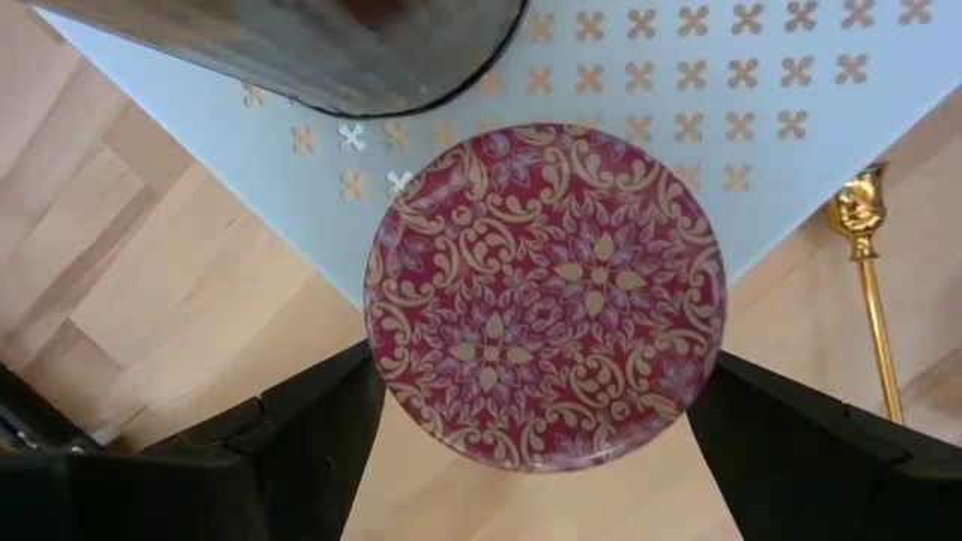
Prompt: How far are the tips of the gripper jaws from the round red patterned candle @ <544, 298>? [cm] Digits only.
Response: 3.0

